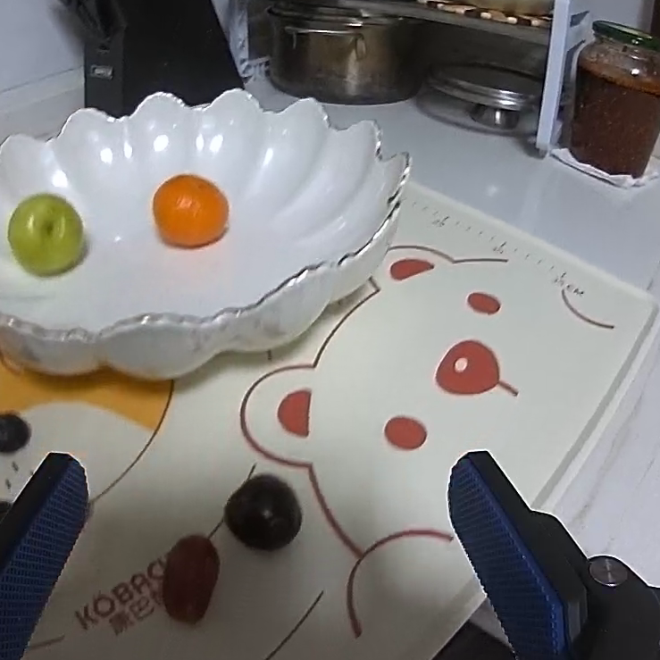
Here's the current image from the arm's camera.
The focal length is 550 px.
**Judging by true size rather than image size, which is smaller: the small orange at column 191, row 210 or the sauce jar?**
The small orange.

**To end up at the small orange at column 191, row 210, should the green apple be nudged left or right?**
Right.

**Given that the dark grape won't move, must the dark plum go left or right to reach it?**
Left.

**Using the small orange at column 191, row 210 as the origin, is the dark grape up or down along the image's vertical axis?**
Down.

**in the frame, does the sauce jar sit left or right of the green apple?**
Right.

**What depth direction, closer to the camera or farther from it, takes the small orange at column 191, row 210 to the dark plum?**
Closer.

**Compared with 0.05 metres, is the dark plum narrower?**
Yes.

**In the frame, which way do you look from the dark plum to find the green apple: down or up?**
Up.

